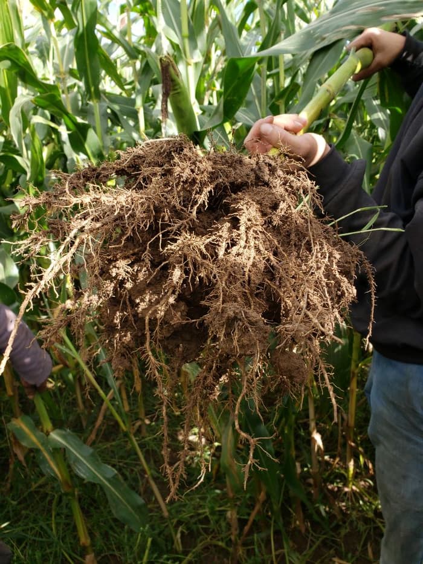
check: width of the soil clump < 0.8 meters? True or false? true
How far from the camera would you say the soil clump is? 0.763 meters
